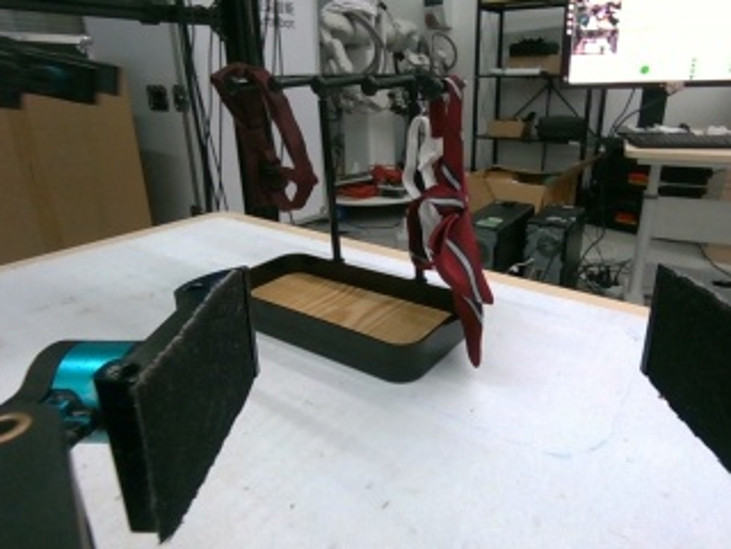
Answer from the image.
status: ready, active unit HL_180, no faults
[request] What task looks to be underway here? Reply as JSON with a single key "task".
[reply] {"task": "handling neckties or similar fabric items on a hanging rack"}
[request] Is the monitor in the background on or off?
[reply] On
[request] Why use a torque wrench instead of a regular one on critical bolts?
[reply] It lets you tighten the bolt to a specified torque, so it's neither too loose nor overtightened.
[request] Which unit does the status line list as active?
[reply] HL_180
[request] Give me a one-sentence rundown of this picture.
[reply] A gripper with black-padded jaws faces a white table holding a black stand with a wood-bottomed tray and dark red and striped fabric items hanging from its bar, in a cluttered lab.
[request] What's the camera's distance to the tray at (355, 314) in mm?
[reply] 405 millimeters.
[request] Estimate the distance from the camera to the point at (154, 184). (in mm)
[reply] 2417 millimeters.
